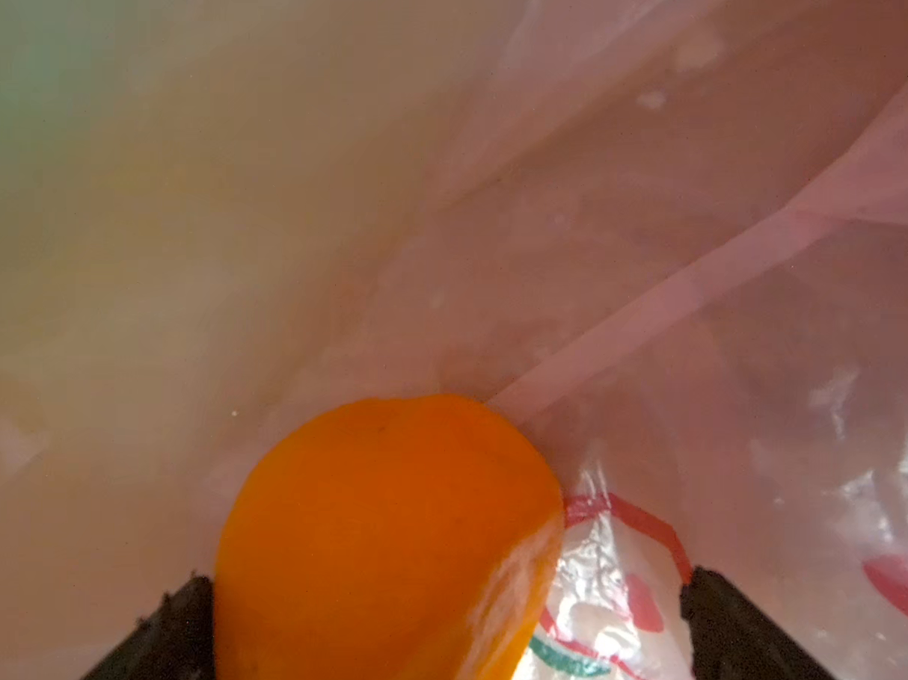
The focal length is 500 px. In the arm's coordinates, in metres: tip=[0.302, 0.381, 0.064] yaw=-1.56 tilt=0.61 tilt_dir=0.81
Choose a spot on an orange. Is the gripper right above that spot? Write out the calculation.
Orange: at (384, 577)
Where the gripper would land: (451, 598)
Offset right in the image ~ -0.008 m
Offset up in the image ~ 0.006 m
Image right, in the arm's axes = (cos(yaw), sin(yaw)) = (cos(-1.56), sin(-1.56)) = (0.011, -1.000)
Image up, in the arm's axes = (-sin(yaw), cos(yaw)) = (1.000, 0.011)
Move = offset right * image right + offset up * image up = -0.008 * (0.011, -1.000) + 0.006 * (1.000, 0.011) = (0.006, 0.008) m
Target = tip + move = (0.302, 0.381) + (0.006, 0.008) = (0.308, 0.389) m
Length of the move = sqrt(0.006**2 + 0.008**2) = 0.010 m
Lined up (within 0.02 m)? 0.010 < 0.02, so yes
